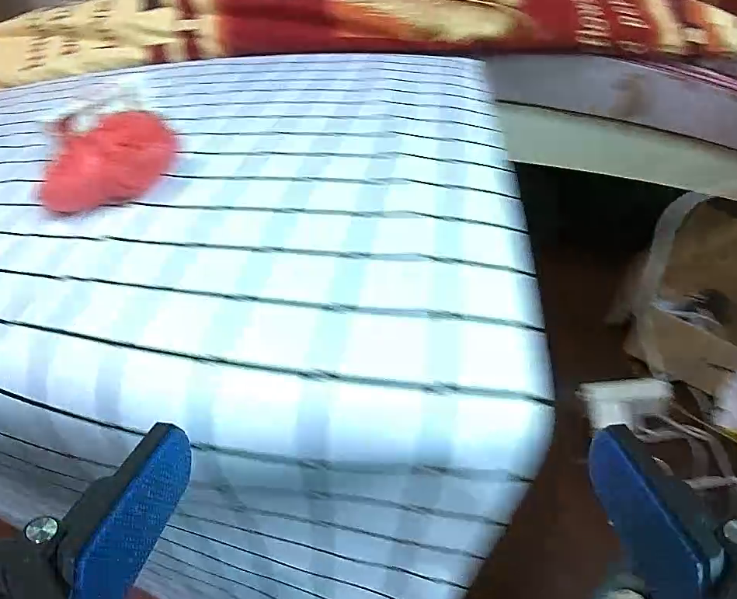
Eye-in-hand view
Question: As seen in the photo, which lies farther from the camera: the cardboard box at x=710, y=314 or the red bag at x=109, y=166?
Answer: The cardboard box.

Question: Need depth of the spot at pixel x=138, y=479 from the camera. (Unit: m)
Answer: Approx. 0.083 m.

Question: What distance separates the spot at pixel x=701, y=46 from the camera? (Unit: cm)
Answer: Approx. 51.4 cm.

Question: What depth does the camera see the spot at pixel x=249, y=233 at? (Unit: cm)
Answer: Approx. 25.0 cm.

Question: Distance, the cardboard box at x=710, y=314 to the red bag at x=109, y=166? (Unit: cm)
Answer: Approx. 96.7 cm.

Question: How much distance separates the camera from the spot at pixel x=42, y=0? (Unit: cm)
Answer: Approx. 190.7 cm.

